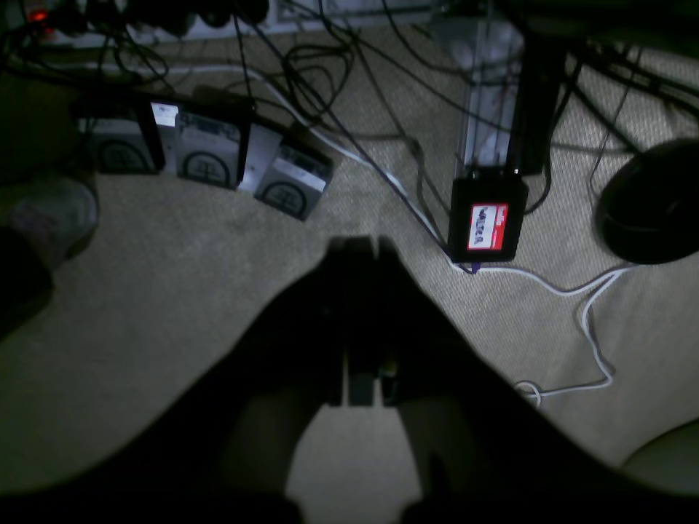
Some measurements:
From the spot at pixel x=333, y=89 to the red label @ x=488, y=222 it is 0.270 m.
From the spot at pixel x=291, y=133 to the spot at pixel x=401, y=101 it is 0.155 m.
From the spot at pixel x=391, y=148 to the spot at pixel x=162, y=113 it is 0.304 m.
From the spot at pixel x=408, y=135 to the spot at pixel x=612, y=266 it is 0.421 m.
